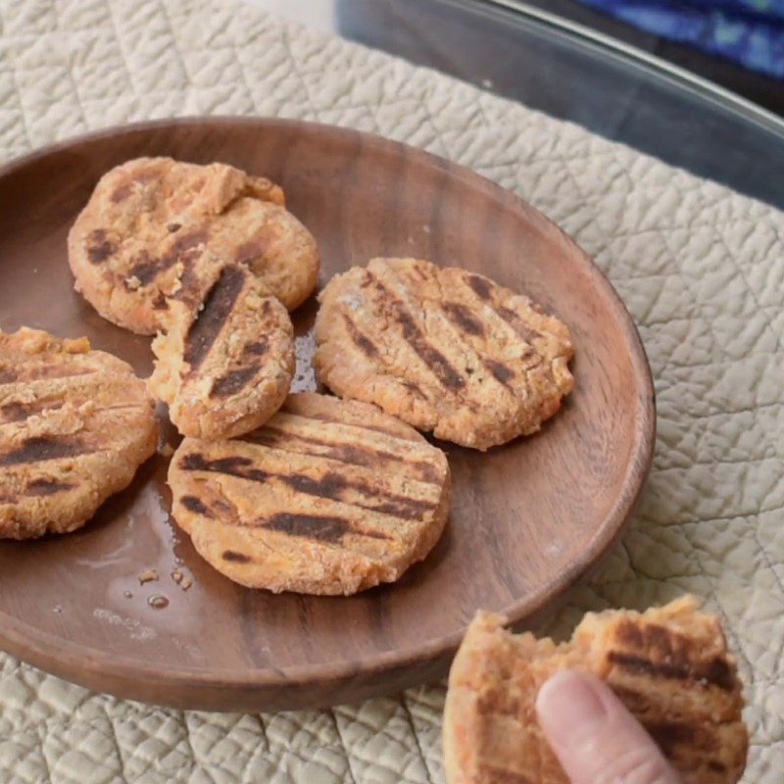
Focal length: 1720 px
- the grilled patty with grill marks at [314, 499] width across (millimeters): 68
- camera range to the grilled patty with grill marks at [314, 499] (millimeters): 423
